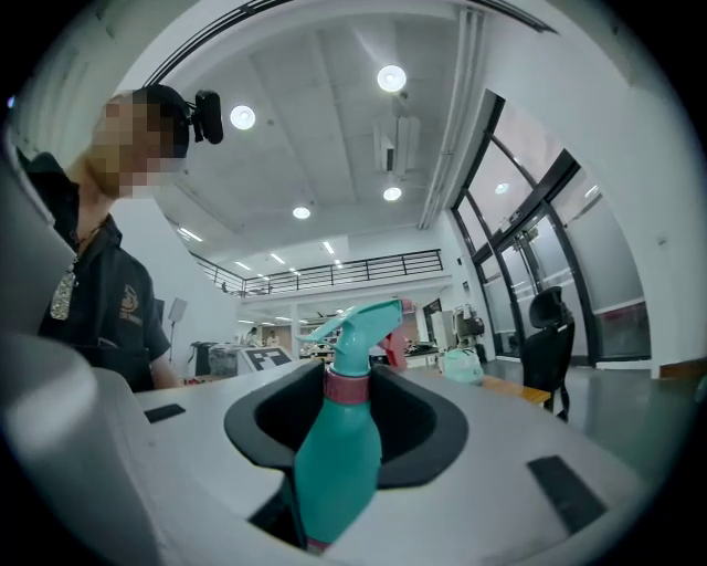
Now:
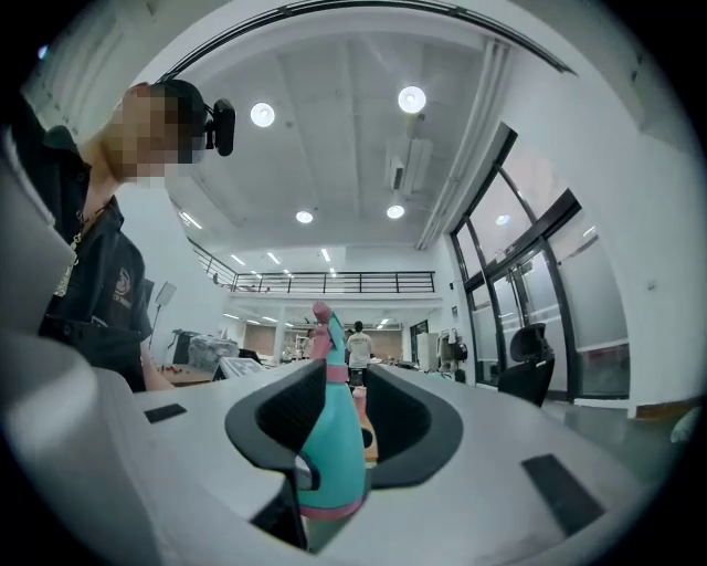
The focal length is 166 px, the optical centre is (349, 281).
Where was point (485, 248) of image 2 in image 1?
[488, 218]
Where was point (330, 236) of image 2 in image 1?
[330, 227]
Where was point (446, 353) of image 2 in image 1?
[463, 329]
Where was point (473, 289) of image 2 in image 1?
[481, 261]
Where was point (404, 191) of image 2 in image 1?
[398, 172]
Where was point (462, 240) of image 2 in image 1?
[464, 213]
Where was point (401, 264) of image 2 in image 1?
[406, 246]
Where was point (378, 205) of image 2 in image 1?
[373, 189]
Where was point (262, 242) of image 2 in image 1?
[264, 245]
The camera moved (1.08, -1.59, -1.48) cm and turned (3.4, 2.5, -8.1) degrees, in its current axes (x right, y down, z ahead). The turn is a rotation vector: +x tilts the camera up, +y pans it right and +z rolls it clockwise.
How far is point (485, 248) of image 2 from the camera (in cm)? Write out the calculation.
Same point in image 1: (488, 218)
Lens distortion: too large to triangulate
Estimated depth ≈ 299.1 cm
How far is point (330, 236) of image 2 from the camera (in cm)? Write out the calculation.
Same point in image 1: (330, 227)
Lens distortion: small
Without the rotation = (330, 227) rotated by (-3.4, -2.5, 8.1) degrees = (330, 235)
Parallax in y = 235 - 236 = -1 px, too small to triangulate
Estimated depth ≈ 490.2 cm
